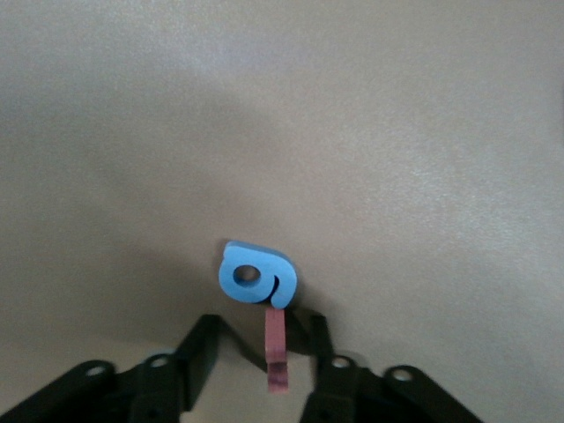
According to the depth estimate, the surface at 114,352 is 154 millimeters from the camera.
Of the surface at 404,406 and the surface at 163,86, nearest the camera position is the surface at 404,406.
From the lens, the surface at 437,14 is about 132 millimeters away.
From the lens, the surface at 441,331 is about 156 millimeters away.
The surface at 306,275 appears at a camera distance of 150 millimeters.
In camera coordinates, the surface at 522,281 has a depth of 152 millimeters.
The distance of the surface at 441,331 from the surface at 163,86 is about 160 millimeters.
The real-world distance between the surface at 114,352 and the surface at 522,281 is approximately 187 millimeters.
